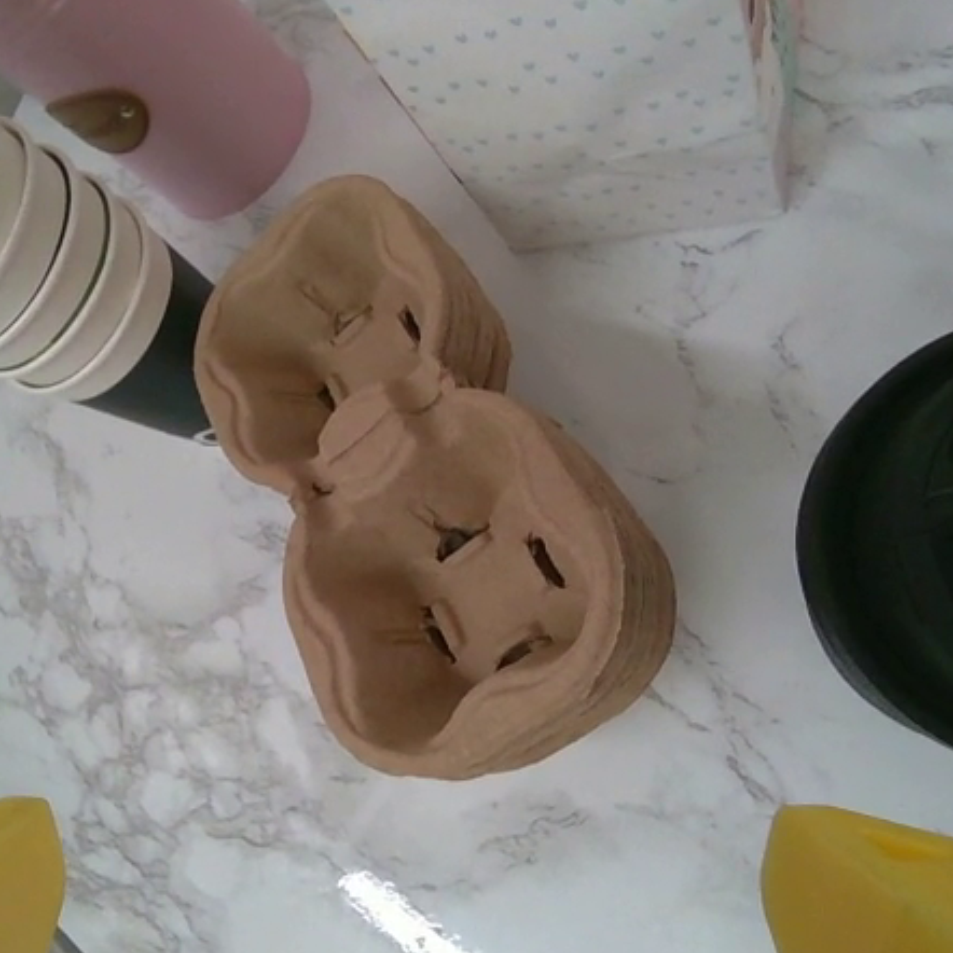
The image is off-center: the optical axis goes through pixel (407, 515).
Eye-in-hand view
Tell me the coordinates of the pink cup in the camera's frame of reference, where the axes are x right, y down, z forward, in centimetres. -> (-10.8, -21.0, 39.3)
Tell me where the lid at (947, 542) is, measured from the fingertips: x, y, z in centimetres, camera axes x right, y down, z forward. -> (9.4, -3.1, 5.5)
